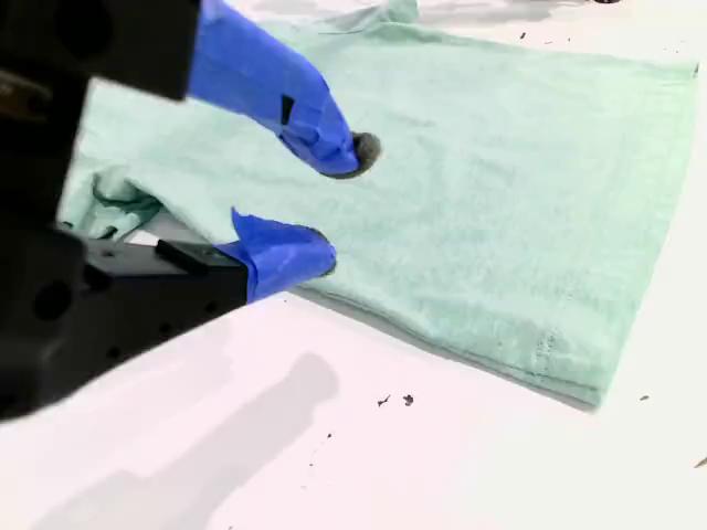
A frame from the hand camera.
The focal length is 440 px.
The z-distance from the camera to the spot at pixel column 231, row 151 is 33.2 centimeters.
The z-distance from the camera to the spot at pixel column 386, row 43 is 43.2 centimeters.
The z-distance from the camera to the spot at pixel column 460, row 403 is 20.1 centimeters.
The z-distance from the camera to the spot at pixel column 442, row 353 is 22.1 centimeters.
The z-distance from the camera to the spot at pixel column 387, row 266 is 25.2 centimeters.
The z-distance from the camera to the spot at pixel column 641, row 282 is 23.0 centimeters.
